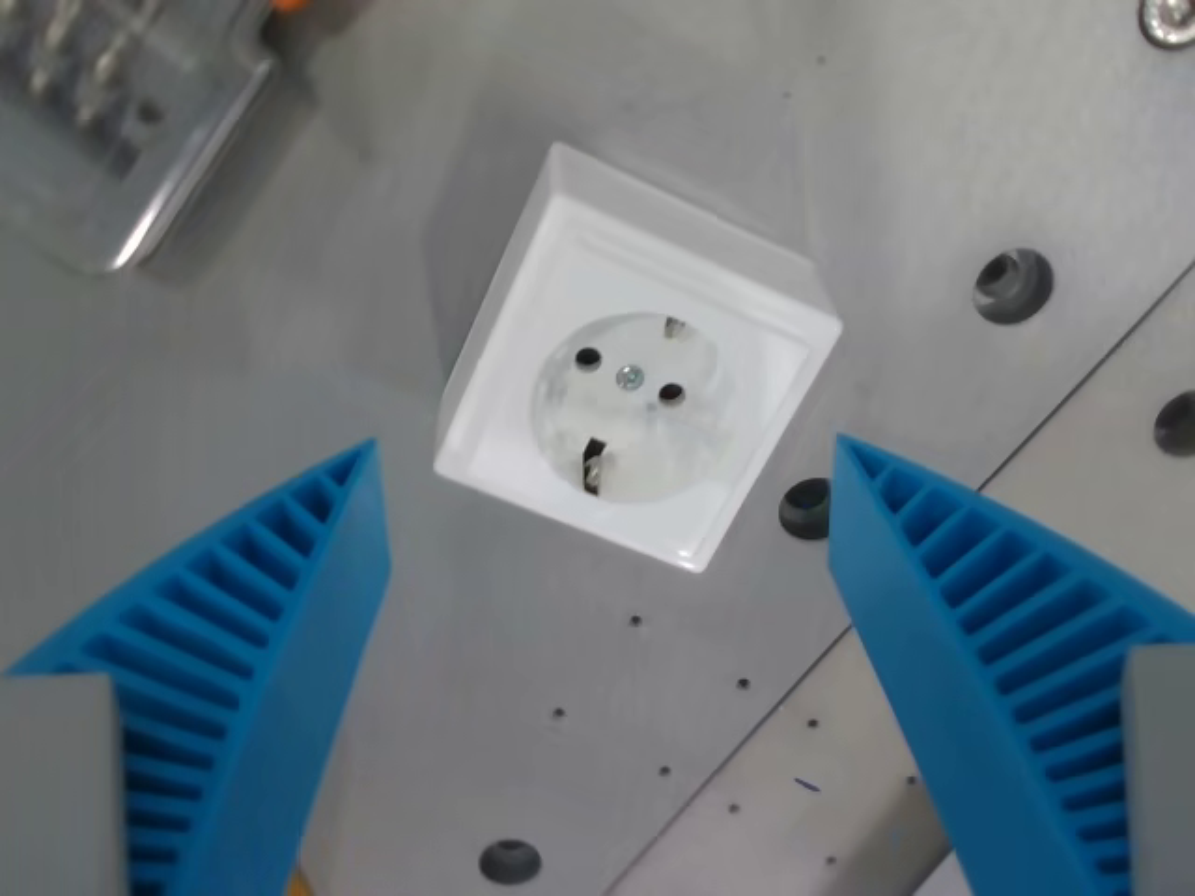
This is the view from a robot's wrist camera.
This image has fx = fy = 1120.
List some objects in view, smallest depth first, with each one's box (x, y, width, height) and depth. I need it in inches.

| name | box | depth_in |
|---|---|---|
| metal screw | [91, 32, 38, 54] | 8.5 |
| metal screw | [28, 65, 28, 34] | 8.6 |
| clear plastic box | [0, 0, 273, 271] | 8.7 |
| white power socket | [435, 146, 407, 425] | 9.1 |
| metal screw | [616, 364, 30, 28] | 9.2 |

